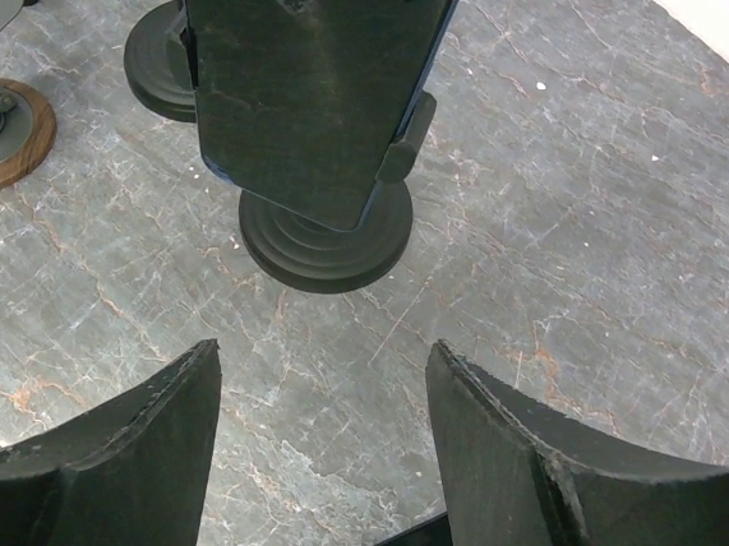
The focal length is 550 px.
Is the spot at pixel (224,540) or is the spot at pixel (187,151) the farther one from the camera? The spot at pixel (187,151).
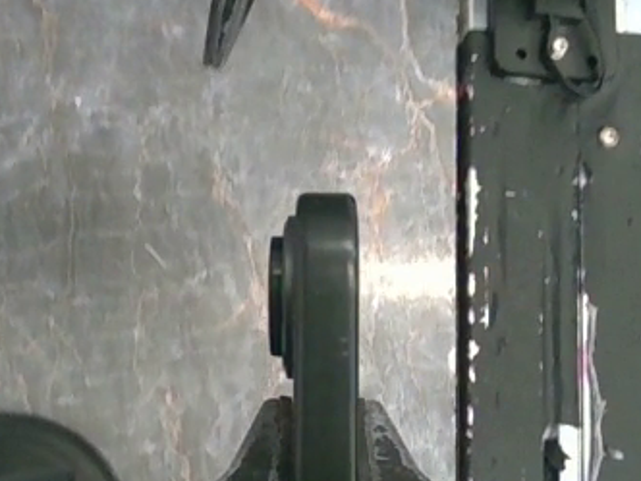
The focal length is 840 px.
Is the spot at pixel (8,315) or is the spot at pixel (346,331) the farther one from the camera? The spot at pixel (8,315).
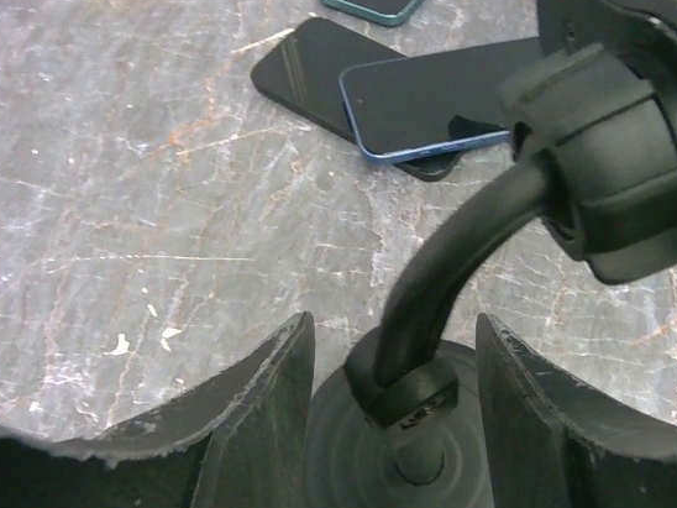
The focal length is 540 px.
Is the spot at pixel (471,420) or is the spot at pixel (38,231) the farther one from the camera? The spot at pixel (38,231).
